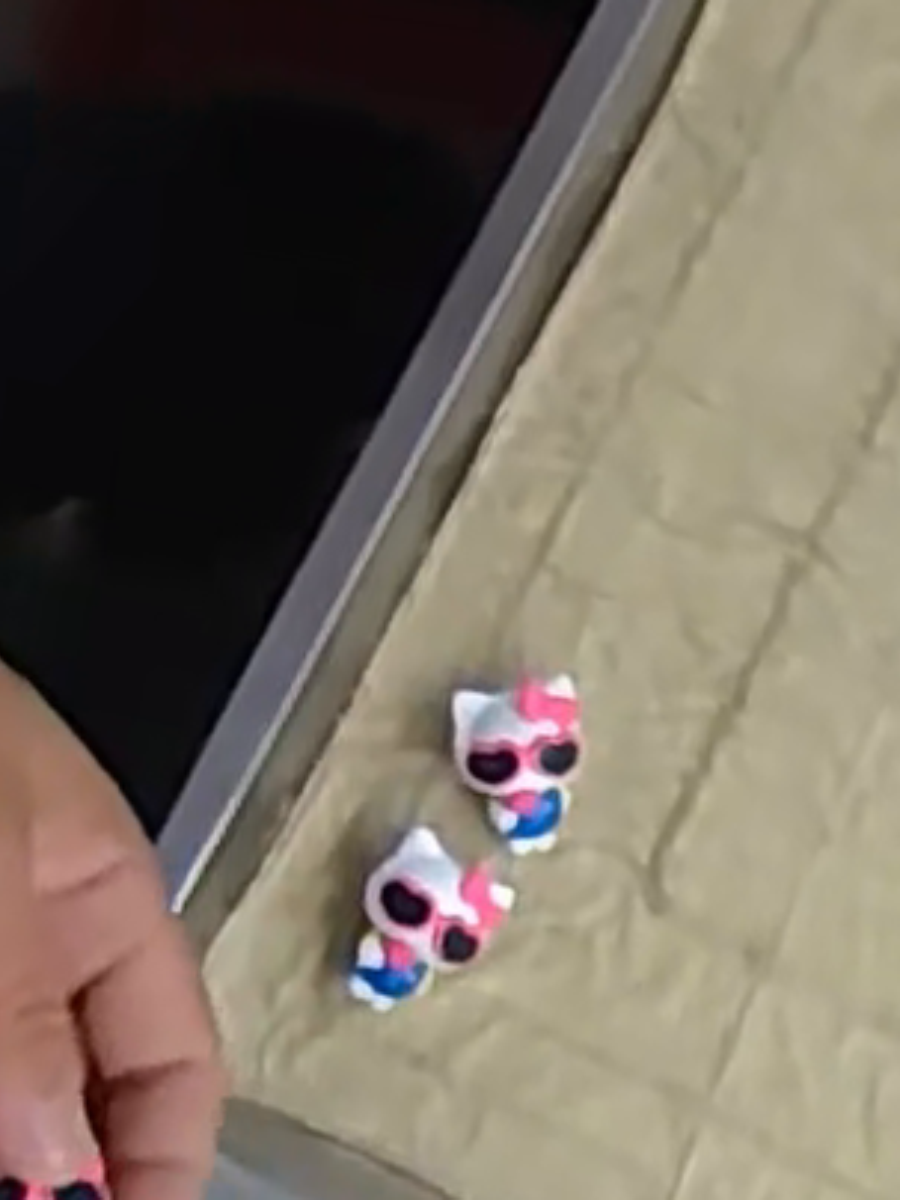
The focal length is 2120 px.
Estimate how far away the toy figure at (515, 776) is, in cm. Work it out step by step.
Endpoints: (522, 680), (522, 855)
Physical size ≈ 3.6 cm
Size in pixels = 855 - 680 = 175 px
Distance = focal length * physical size / size in pixels = 2120 * 3.6 / 175 = 43.6 cm
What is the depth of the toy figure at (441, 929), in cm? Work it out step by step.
Endpoints: (481, 865), (373, 1009)
Physical size ≈ 3.7 cm
Size in pixels = sqrt((481 - 373)^2 + (1009 - 865)^2) = 180 px
Distance = focal length * physical size / size in pixels = 2120 * 3.7 / 180 = 43.6 cm
